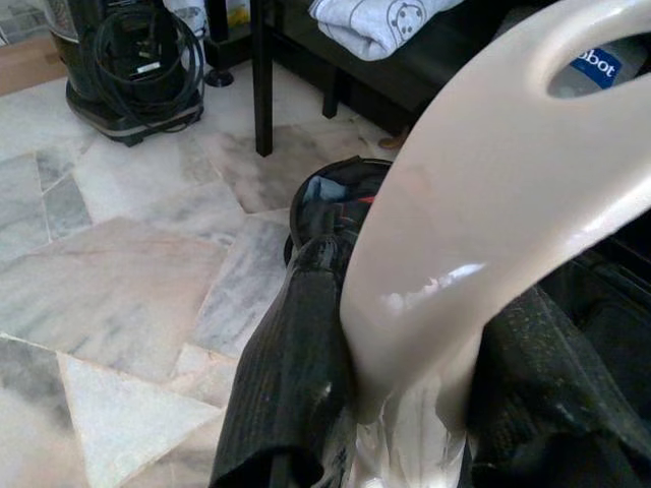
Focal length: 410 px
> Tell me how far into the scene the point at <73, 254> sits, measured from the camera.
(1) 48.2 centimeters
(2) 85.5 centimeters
(2) 85.5 centimeters
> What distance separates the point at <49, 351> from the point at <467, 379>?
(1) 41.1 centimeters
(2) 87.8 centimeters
(2) 87.8 centimeters
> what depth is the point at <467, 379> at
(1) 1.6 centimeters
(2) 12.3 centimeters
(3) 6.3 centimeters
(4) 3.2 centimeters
(3) 6.3 centimeters
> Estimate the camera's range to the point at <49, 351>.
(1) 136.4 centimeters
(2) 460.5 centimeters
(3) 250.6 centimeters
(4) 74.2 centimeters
(4) 74.2 centimeters
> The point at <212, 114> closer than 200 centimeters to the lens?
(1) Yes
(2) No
(1) Yes
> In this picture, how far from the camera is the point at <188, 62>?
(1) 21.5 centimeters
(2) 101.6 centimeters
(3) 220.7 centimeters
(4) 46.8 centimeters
(2) 101.6 centimeters
